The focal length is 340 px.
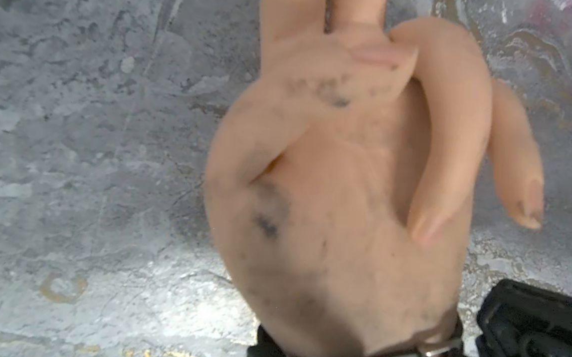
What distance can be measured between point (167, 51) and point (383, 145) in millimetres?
79

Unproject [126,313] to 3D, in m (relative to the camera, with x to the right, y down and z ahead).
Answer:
(-0.060, 0.049, 0.134)

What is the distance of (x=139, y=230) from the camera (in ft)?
0.426

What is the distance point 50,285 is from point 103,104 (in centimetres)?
6.3

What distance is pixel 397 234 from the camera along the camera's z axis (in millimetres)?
94

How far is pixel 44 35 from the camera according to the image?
0.380 ft

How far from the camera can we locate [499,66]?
13.8cm

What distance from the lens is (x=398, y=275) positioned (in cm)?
9.5

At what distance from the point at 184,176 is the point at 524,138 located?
114 mm

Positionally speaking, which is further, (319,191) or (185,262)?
(185,262)

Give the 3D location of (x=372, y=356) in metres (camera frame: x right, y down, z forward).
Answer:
(0.026, 0.050, 0.097)

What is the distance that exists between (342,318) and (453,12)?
11.9 cm

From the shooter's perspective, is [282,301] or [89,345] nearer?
[282,301]

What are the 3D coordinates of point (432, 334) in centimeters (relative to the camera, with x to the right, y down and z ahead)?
(4.6, 4.6, 9.9)

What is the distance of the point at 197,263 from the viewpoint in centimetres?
13.5

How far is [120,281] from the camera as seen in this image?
0.132m

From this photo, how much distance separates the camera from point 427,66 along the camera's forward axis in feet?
0.294

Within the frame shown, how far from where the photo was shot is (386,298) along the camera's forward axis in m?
0.096

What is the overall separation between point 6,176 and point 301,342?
10.8 cm

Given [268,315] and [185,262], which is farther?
[185,262]

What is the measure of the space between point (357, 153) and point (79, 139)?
9.3 centimetres
